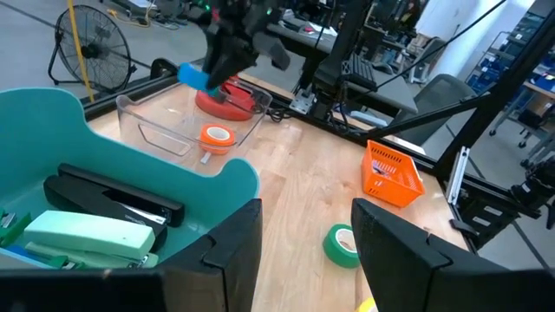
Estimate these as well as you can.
- Please determine the vector pointing from the gripper's fingertips to the black stapler, with components in mm along the camera axes (x right, y down, z forward).
= -233, 19, 204
